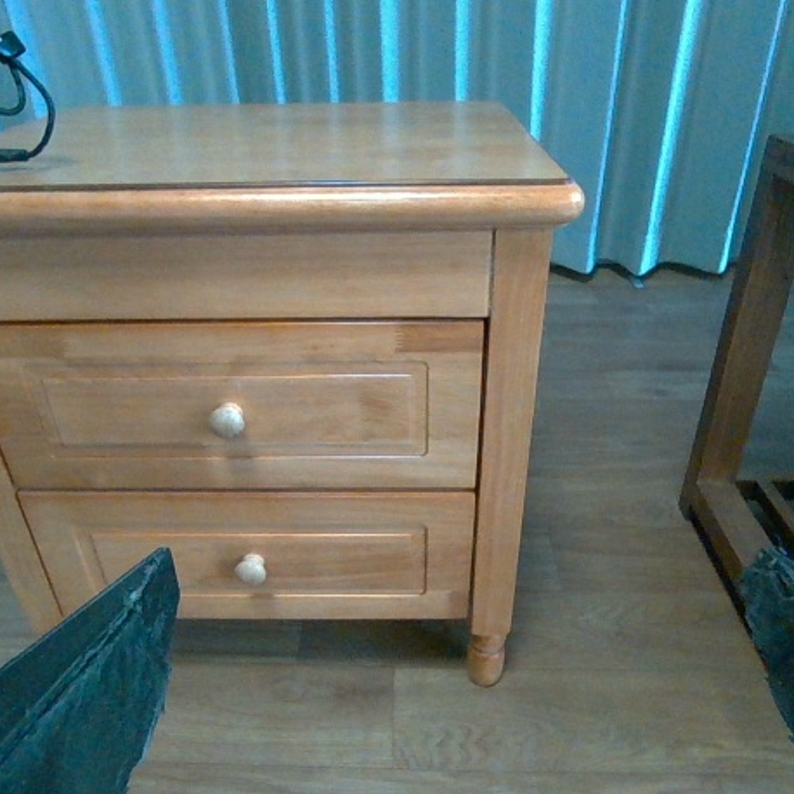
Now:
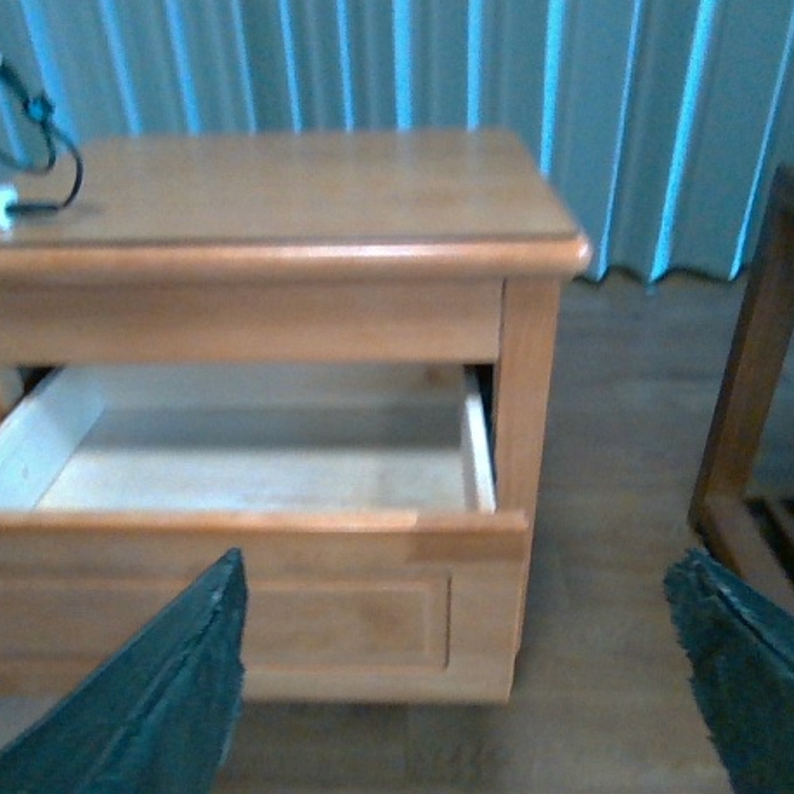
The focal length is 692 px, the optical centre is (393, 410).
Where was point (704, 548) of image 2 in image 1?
[698, 533]
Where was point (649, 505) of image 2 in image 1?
[640, 490]
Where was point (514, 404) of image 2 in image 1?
[504, 362]
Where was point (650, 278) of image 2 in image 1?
[639, 273]
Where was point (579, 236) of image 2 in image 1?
[571, 184]
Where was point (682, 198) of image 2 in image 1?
[670, 191]
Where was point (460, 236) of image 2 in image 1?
[448, 181]
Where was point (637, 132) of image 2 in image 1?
[625, 124]
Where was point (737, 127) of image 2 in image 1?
[725, 119]
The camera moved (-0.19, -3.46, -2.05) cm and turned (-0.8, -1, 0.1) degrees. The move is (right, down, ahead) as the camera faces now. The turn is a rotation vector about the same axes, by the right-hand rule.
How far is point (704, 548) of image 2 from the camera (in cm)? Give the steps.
Same point in image 1: (698, 533)
Lens distortion: small
Corrected for the turn = (698, 533) rotated by (0.8, 1, -0.1) degrees = (712, 523)
Shift in y = 523 - 548 = -25 px
Pixels from centre = 523 - 410 = 113 px
Depth = (focal length * move down - pixels from centre * move ahead) / shift = (692 * (-3.46) - 113 * (-2.05)) / (-25) = (-2394.32 - (-231.65)) / (-25) = -2162.67 / (-25) = 86.5 cm
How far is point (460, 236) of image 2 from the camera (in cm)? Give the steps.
Same point in image 1: (448, 181)
Lens distortion: small
Corrected for the turn = (448, 181) rotated by (0.8, 1, -0.1) degrees = (460, 170)
Shift in y = 170 - 236 = -66 px
Pixels from centre = 170 - 410 = -240 px
Depth = (focal length * move down - pixels from centre * move ahead) / shift = (692 * (-3.46) - (-240) * (-2.05)) / (-66) = (-2394.32 - 492) / (-66) = -2886.32 / (-66) = 43.7 cm
